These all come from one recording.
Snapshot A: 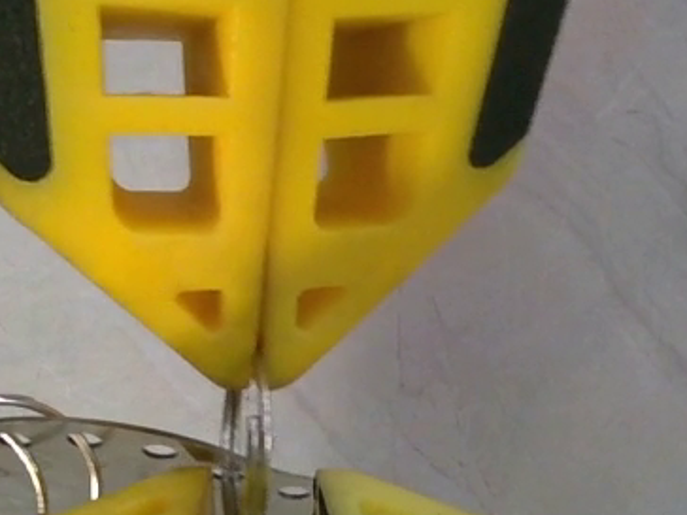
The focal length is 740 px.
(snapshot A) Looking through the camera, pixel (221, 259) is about 71 mm away.
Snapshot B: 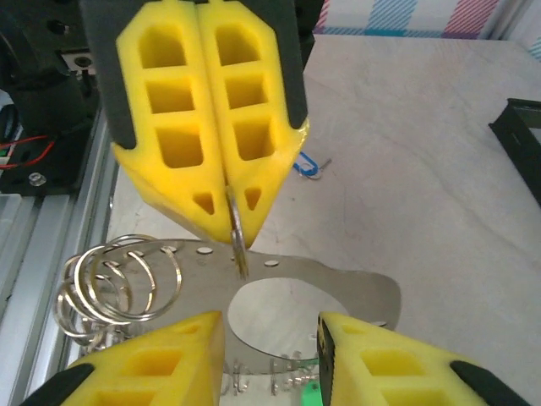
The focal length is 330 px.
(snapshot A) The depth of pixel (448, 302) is 361 mm.
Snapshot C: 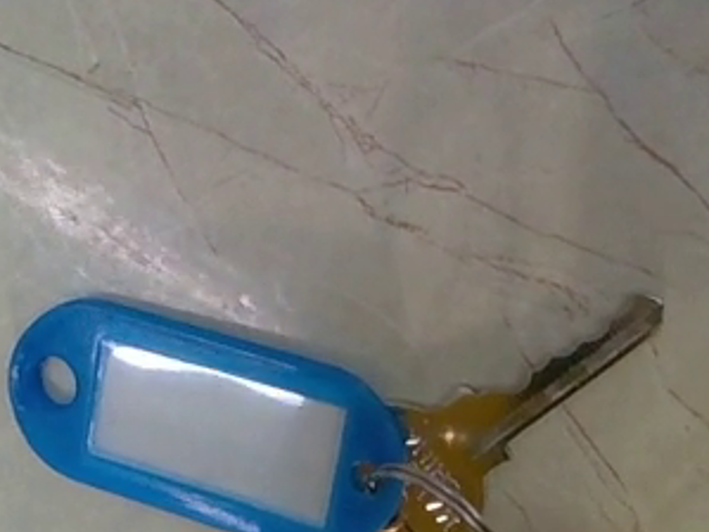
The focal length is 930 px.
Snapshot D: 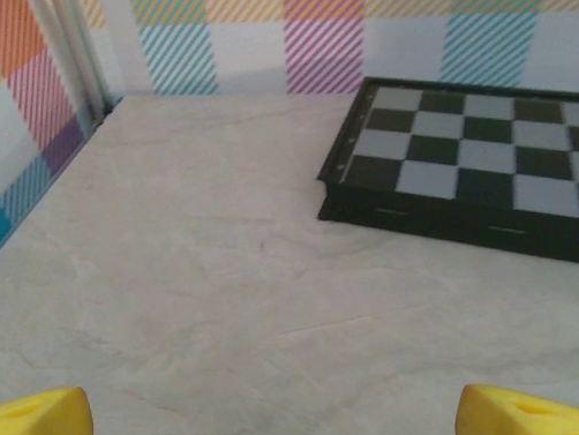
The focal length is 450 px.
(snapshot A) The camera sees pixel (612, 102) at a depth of 521 mm.
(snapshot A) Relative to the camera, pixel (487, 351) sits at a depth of 349 mm.
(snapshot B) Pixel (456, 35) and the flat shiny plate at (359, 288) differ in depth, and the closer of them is the flat shiny plate at (359, 288).
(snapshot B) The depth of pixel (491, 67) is 573 mm.
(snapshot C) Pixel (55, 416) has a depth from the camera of 114 mm.
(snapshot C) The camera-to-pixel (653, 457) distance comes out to 96 mm.
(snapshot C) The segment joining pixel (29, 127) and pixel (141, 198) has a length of 16 mm.
